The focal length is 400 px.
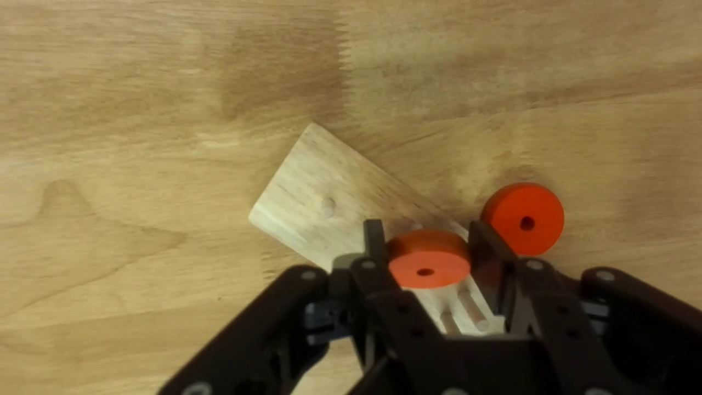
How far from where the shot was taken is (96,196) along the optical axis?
0.611 ft

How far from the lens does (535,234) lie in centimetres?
19.3

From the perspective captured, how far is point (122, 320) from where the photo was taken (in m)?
0.20

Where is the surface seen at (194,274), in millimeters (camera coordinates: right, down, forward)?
(-78, 37, 198)

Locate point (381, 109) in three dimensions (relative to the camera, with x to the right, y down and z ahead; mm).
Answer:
(13, -41, 184)

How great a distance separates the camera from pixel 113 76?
17.4cm

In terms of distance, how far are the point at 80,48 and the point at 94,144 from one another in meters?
0.04

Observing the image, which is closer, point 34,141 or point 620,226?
point 34,141

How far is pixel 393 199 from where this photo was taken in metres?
0.20

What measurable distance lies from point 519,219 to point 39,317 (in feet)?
0.79

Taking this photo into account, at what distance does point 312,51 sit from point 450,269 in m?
0.11

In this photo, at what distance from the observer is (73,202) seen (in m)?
0.19

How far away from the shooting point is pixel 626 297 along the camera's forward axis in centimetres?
10.8

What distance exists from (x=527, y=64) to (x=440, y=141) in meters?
0.05

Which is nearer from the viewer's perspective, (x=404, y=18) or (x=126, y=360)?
(x=404, y=18)

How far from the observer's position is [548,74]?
0.18 m

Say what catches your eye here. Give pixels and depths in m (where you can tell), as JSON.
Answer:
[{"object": "wooden stand", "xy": [356, 186], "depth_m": 0.192}, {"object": "orange ring", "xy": [443, 276]}]

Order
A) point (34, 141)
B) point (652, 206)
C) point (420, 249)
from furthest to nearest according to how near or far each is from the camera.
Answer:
point (652, 206) → point (34, 141) → point (420, 249)
